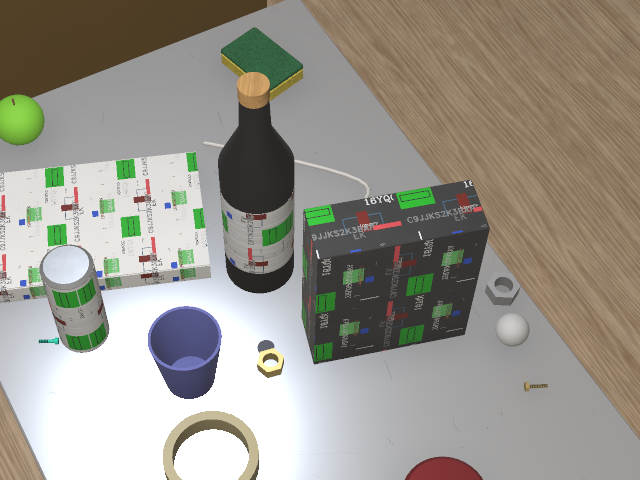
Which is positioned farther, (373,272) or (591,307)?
(591,307)

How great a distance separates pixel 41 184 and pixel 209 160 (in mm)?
197

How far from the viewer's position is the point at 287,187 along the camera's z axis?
3.952 ft

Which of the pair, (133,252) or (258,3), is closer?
(133,252)

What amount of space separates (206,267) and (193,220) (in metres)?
0.063

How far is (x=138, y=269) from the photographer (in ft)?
4.336

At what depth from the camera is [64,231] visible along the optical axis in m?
1.348

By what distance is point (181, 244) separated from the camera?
1.341 meters

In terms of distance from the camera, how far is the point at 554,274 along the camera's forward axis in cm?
213.6

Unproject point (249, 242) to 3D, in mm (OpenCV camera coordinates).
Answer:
(-73, 3, 1257)

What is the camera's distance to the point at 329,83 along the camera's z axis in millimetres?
1513

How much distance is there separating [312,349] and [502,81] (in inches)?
49.08

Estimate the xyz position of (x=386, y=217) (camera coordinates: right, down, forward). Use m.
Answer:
(0.063, -0.021, 1.150)

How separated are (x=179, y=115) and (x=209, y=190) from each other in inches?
4.75

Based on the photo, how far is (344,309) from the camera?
47.55 inches

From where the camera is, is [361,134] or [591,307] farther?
[591,307]

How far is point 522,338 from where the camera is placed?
1284 millimetres
